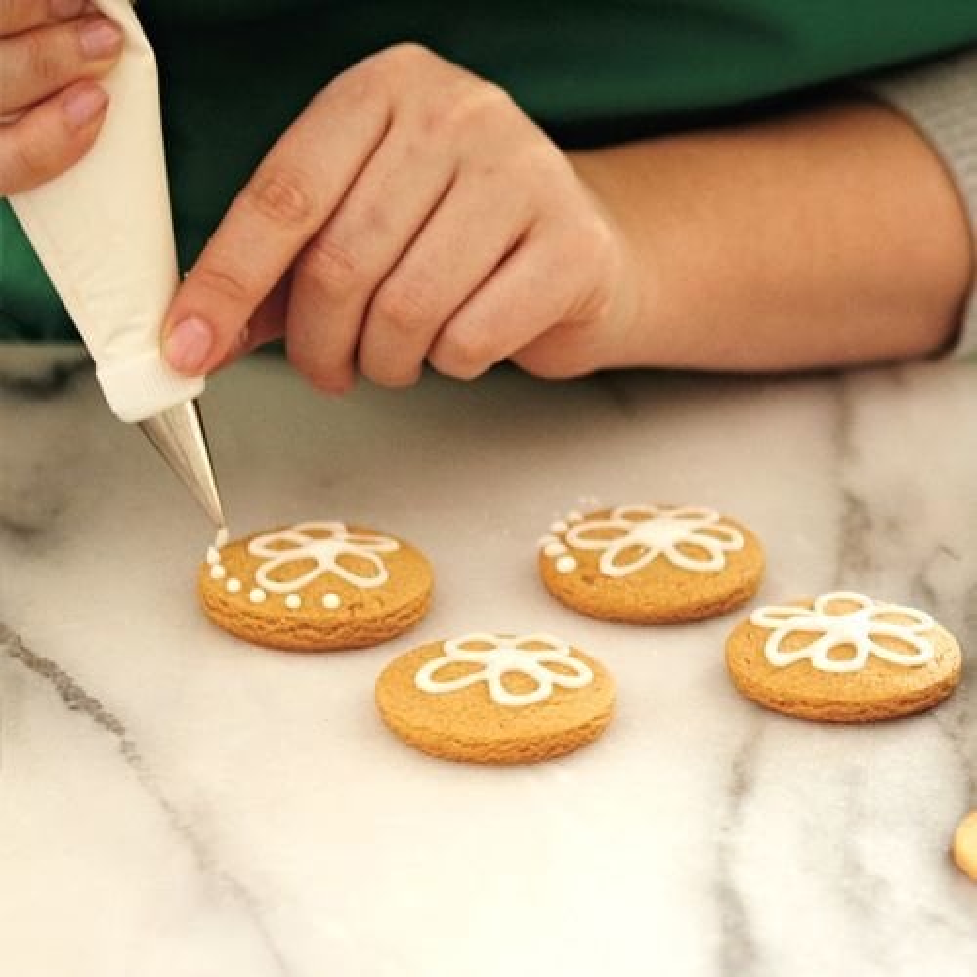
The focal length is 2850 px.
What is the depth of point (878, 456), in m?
0.812
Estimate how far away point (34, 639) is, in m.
0.708
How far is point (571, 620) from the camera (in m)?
0.728
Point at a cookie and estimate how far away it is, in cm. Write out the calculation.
Position in the image: (497, 698)
Endpoints: (378, 698), (612, 698)
Size in pixels = 612 − 378 = 234 px
True size ≈ 5.5 cm
Distance from the camera = focal length × true size ÷ size in pixels = 2850 × 5.5 ÷ 234 = 67.0 cm
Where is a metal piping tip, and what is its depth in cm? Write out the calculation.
Position in the image: (186, 454)
Endpoints: (165, 411), (223, 526)
Size in pixels = √((223 − 165)² + (526 − 411)²) = 129 px
True size ≈ 3.3 cm
Distance from the camera = focal length × true size ÷ size in pixels = 2850 × 3.3 ÷ 129 = 72.9 cm
